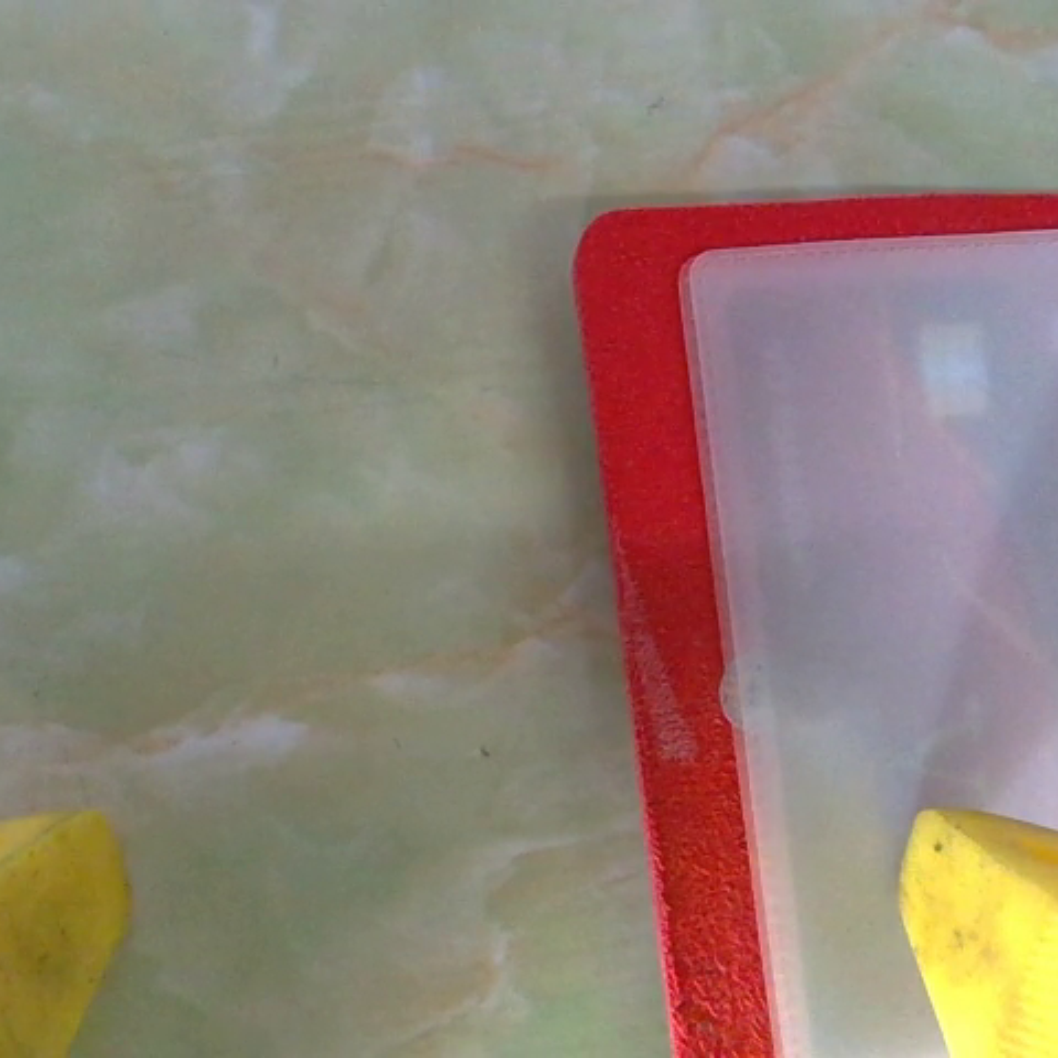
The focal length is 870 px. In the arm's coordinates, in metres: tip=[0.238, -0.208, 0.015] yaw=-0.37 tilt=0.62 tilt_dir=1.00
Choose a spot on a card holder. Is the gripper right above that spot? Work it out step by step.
Card holder: pixel (942, 472)
Going straight down, the gripper lands at: (499, 791)
Gap right in the image ≈ 0.053 m
Gap up in the image ≈ 0.038 m
Image right, in the arm's axes = (cos(yaw), sin(yaw)) = (cos(-0.37), sin(-0.37)) = (0.932, -0.362)
Image up, in the arm's axes = (-sin(yaw), cos(yaw)) = (0.362, 0.932)
Move = gap right × image right + gap up × image up = 0.053 × (0.932, -0.362) + 0.038 × (0.362, 0.932) = (0.063, 0.016) m
Target = tip + move = (0.238, -0.208) + (0.063, 0.016) = (0.301, -0.192) m
Distance to move = √(0.063² + 0.016²) = 0.065 m
Lined up (within 0.02 m)? 0.065 ≥ 0.02, so no
